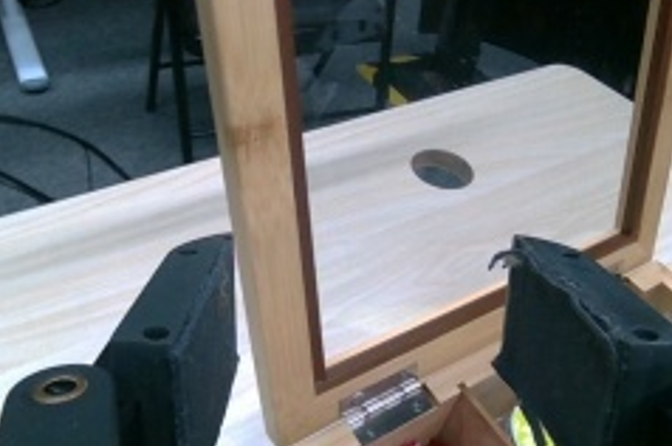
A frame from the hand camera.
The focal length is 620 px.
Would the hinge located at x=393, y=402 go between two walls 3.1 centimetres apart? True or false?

true

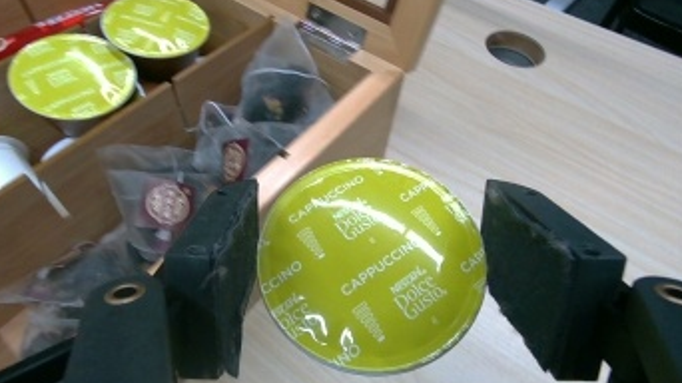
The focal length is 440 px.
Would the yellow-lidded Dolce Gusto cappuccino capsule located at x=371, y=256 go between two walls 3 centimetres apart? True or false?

false

